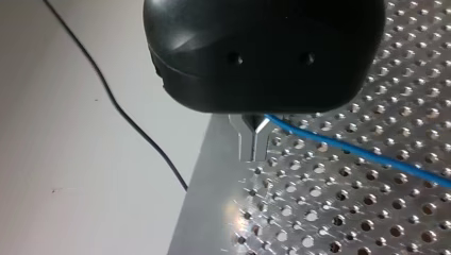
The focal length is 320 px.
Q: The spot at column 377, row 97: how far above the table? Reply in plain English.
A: Its height is 0.0 cm.
